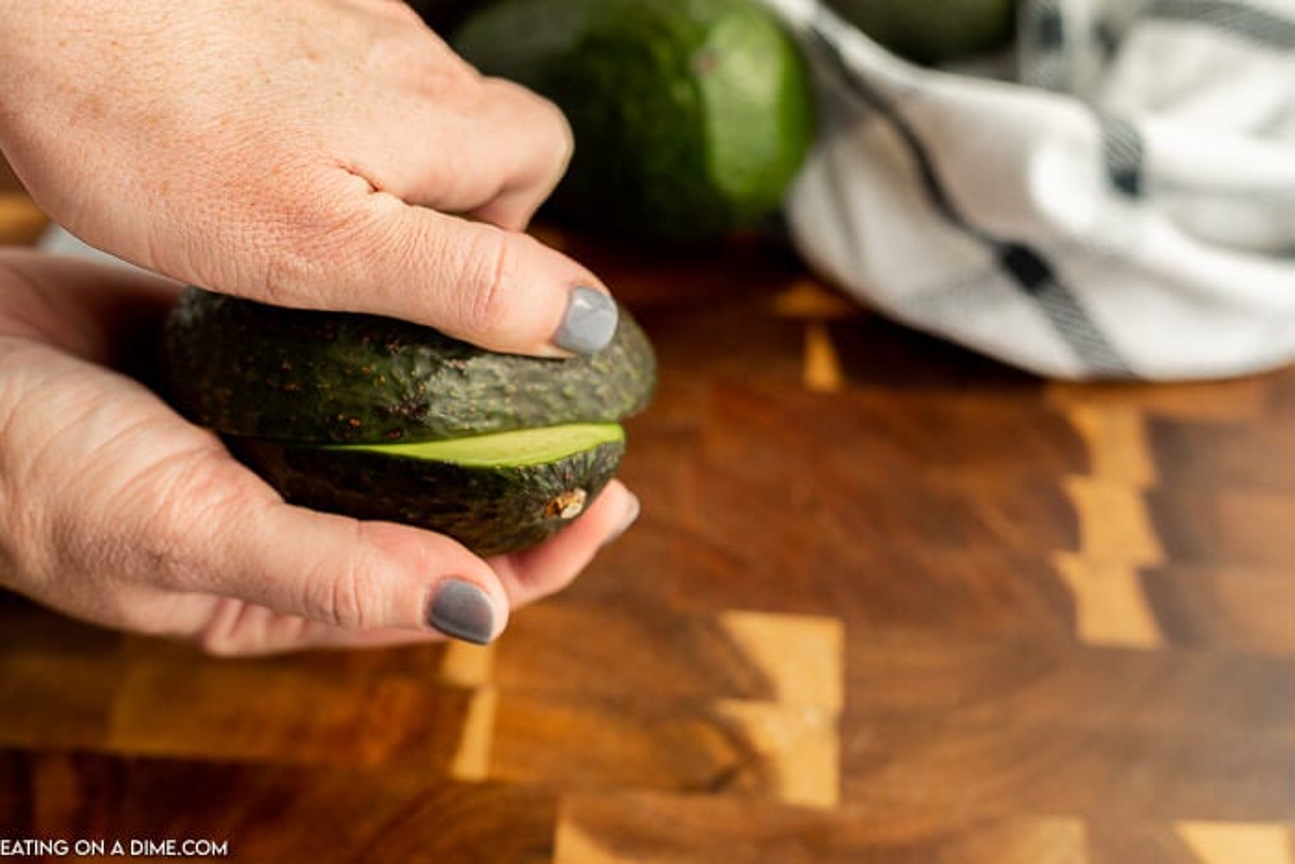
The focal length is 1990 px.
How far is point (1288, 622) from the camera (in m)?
0.49
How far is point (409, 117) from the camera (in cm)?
39.9
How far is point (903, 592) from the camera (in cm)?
48.4
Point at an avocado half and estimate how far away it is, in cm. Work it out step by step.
Location: (406, 415)
Edges: (161, 370), (624, 452)
Size in the image = √((624 − 161)² + (452 − 370)²) = 470 px
Physical size ≈ 9.3 cm
Distance = focal length × physical size ÷ size in the image = 1990 × 9.3 ÷ 470 = 39.4 cm
